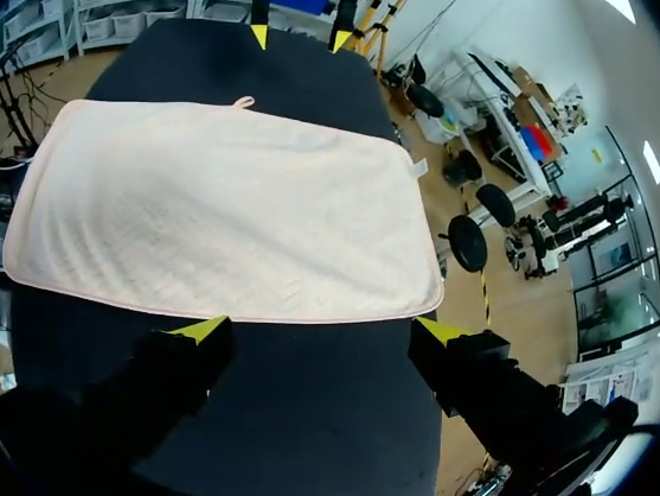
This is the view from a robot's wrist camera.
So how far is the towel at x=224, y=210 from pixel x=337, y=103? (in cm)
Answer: 33.7 centimeters
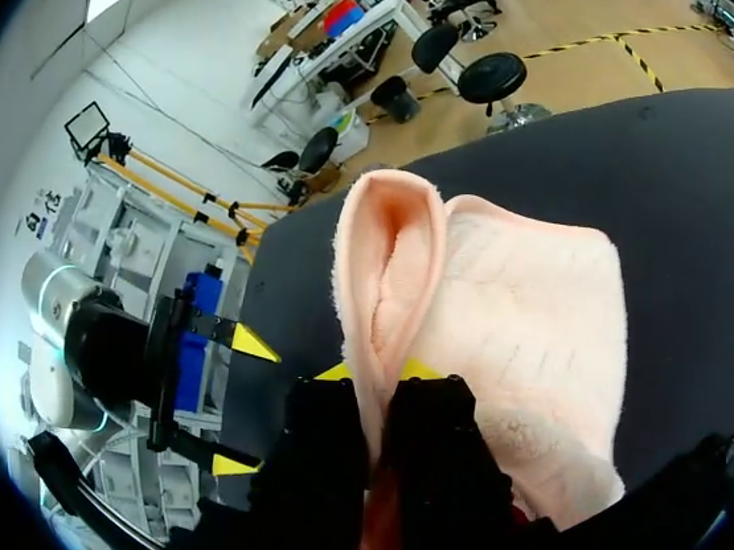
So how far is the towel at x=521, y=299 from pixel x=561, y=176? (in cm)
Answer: 13.5 centimeters
